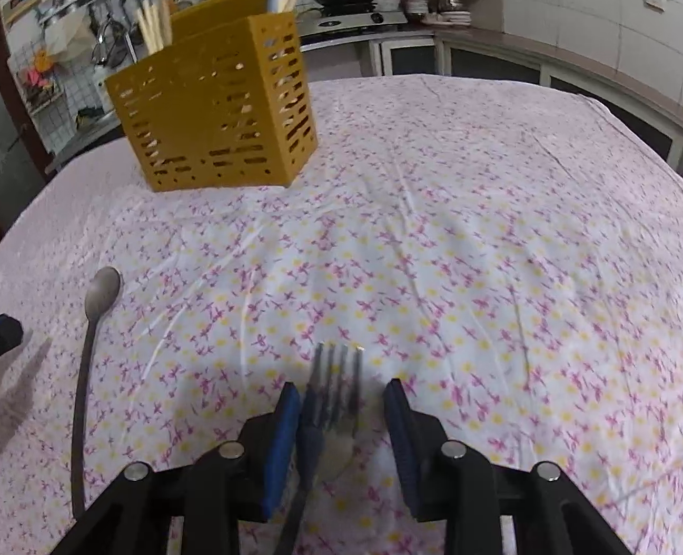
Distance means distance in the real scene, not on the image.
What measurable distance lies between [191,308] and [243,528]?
0.381 ft

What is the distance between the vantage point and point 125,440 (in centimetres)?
11.5

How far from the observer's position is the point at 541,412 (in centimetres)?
10.3

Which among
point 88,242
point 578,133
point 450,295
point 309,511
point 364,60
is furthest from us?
point 364,60

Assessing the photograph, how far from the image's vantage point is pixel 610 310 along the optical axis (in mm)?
126

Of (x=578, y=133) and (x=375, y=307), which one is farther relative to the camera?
(x=578, y=133)

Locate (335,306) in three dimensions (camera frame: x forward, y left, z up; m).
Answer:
(0.153, 0.003, -0.014)

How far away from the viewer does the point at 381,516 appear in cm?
8.9

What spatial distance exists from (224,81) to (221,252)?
0.387 feet

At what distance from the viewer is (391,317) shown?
5.67 inches

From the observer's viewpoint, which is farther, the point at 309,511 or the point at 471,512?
the point at 309,511

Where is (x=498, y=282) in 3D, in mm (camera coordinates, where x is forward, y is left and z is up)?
(148, -78, -1)

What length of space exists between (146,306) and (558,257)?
0.24 meters

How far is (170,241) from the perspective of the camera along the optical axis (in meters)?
0.21

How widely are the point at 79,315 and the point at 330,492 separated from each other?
209 millimetres

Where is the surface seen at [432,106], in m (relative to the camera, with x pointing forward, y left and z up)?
(0.318, -0.101, 0.194)

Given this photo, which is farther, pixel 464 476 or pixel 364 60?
pixel 364 60

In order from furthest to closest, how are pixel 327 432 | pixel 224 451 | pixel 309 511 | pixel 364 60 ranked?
pixel 364 60
pixel 327 432
pixel 309 511
pixel 224 451

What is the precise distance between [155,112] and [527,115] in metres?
0.37

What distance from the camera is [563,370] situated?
0.368 feet

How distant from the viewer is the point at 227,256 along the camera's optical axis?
0.19 meters

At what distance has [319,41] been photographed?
905 millimetres

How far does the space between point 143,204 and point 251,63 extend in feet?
0.55
